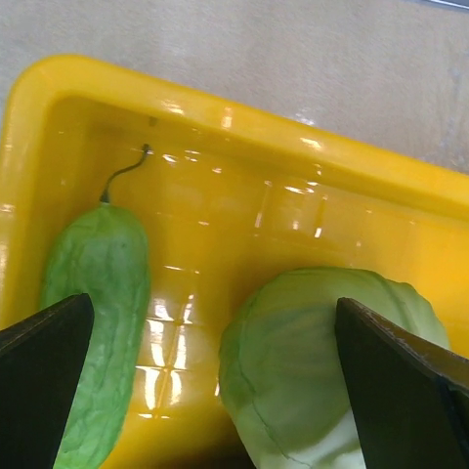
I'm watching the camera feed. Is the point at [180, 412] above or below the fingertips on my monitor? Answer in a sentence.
The point at [180, 412] appears below the fingertips in the camera image.
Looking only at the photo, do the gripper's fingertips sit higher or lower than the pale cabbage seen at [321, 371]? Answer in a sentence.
In the photo, the gripper's fingertips appear higher than the pale cabbage seen at [321, 371].
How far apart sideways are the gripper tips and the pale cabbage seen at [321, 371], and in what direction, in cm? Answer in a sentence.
Relative to the jaws, the side-to-side position of the pale cabbage seen at [321, 371] is 3.7 cm right.
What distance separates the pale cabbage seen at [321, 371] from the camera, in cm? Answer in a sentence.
In this image, the depth of the pale cabbage seen at [321, 371] is roughly 14.2 cm.
